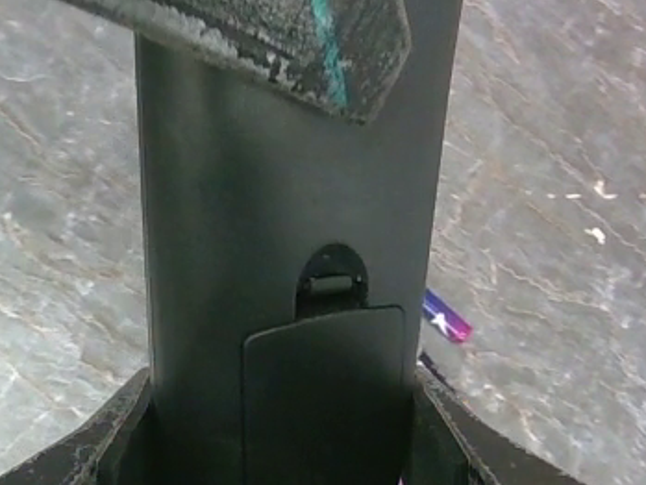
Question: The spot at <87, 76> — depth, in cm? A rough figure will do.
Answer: 31 centimeters from the camera.

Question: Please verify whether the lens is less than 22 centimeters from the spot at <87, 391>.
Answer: No

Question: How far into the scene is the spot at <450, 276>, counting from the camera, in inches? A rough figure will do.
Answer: Roughly 13 inches.

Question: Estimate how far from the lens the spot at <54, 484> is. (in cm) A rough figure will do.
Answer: Close to 9 centimeters.

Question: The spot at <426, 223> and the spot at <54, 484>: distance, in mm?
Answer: Just about 63 millimeters.

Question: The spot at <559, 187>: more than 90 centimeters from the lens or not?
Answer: No

